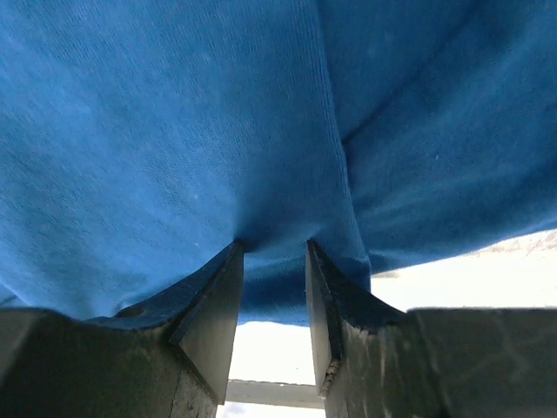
How much extra depth does the point at (49,147) have over the point at (195,298)?
A. 2.9 cm B. 6.0 cm
=> A
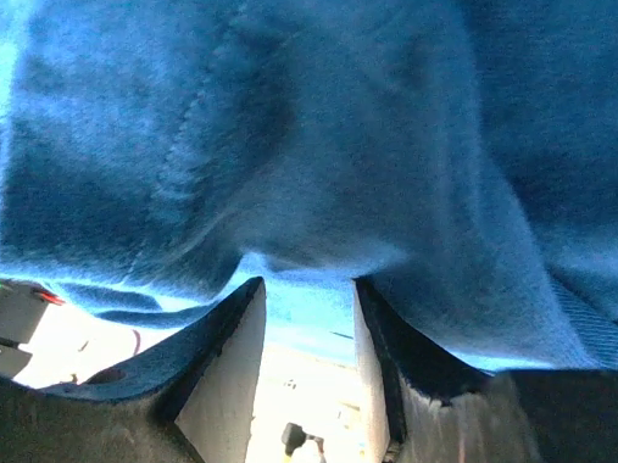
How much extra depth does the point at (313,235) have over the point at (413,384)?
A. 4.4 cm B. 2.9 cm
=> A
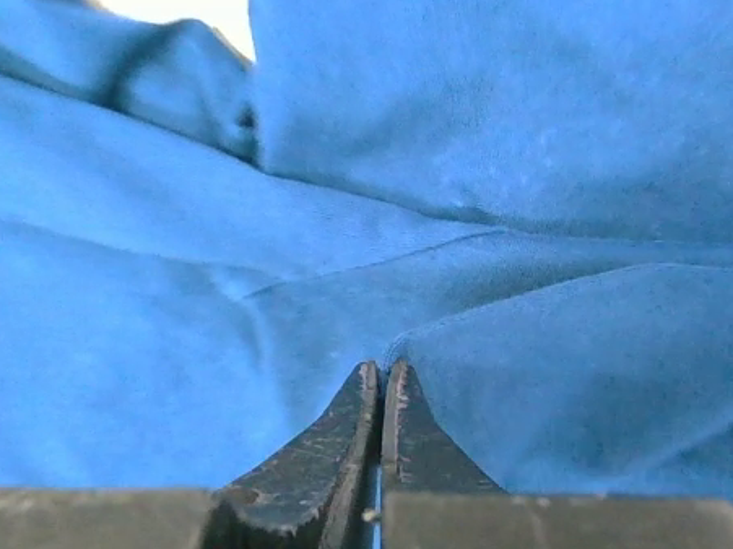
How much extra depth does the point at (425,125) have over the point at (23,533)?
A. 14.9 cm B. 29.4 cm
=> A
